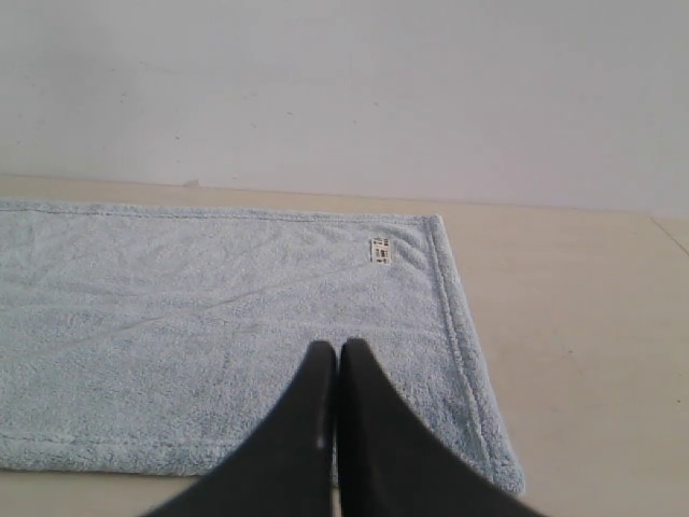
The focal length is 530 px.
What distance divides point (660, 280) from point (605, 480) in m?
0.286

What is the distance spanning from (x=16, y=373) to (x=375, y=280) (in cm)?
30.2

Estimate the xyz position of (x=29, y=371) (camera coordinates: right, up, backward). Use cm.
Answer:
(-22.9, -9.9, -39.0)

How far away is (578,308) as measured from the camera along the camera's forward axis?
49.0cm

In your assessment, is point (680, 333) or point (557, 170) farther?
point (557, 170)

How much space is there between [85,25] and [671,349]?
26.56 inches

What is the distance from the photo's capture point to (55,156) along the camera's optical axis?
70.3 centimetres

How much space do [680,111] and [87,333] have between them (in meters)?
0.659

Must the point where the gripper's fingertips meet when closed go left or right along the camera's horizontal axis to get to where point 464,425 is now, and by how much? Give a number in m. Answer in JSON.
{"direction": "right", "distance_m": 0.082}

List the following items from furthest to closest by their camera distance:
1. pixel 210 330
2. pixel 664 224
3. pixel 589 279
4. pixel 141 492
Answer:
pixel 664 224 > pixel 589 279 > pixel 210 330 > pixel 141 492

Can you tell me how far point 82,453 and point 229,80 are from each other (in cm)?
44.1

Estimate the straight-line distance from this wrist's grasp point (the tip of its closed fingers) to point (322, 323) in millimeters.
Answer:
334

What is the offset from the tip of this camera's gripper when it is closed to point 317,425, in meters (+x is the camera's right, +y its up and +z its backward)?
(-0.003, 0.003, 0.040)

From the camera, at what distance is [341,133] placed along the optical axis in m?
0.657

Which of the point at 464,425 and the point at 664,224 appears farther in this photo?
the point at 664,224

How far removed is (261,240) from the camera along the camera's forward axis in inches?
22.82

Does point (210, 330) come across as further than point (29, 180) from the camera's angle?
No

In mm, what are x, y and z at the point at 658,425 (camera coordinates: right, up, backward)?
(217, -131, -369)

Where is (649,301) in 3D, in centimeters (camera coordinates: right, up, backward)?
(29.0, -6.2, -50.8)

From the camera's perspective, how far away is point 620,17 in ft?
1.847

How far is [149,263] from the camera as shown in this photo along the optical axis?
53.0 centimetres

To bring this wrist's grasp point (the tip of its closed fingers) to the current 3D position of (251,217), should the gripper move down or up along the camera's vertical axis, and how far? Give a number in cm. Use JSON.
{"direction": "up", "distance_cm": 5.4}

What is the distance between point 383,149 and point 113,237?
1.083 feet

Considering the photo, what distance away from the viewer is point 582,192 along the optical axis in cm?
67.8

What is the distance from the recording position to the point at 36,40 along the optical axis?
24.40 inches

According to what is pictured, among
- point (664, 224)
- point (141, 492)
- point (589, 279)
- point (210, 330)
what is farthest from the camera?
point (664, 224)

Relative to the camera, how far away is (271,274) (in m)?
0.518
